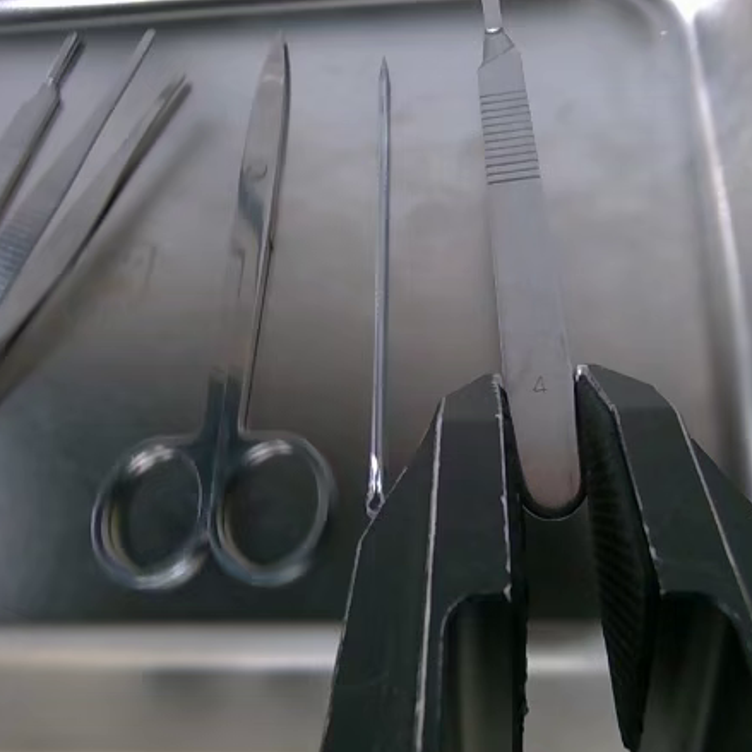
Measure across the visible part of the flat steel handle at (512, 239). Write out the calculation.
True size ≈ 1.1 cm
Opposite edges: (491, 242), (552, 236)
Size in the image = √((552 − 491)² + (242 − 236)²) = 61 px
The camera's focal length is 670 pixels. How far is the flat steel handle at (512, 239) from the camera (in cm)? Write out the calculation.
Distance from the camera = focal length × true size / size in the image = 670 × 1.1 / 61 = 12.1 cm
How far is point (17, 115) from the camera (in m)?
0.164
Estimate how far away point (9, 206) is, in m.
0.151
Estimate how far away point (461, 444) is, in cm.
7.6
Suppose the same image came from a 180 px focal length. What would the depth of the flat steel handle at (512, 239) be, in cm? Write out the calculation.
Distance from the camera = focal length × true size / size in the image = 180 × 1.1 / 61 = 3.2 cm
